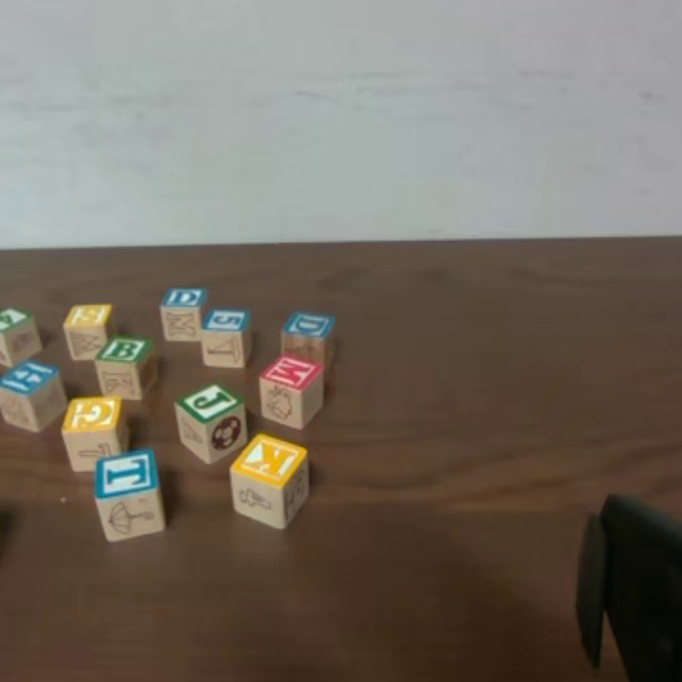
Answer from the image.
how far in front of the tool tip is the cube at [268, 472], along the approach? The cube at [268, 472] is 0.175 meters ahead.
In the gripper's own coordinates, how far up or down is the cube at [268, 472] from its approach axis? The gripper should go 0.114 meters down.
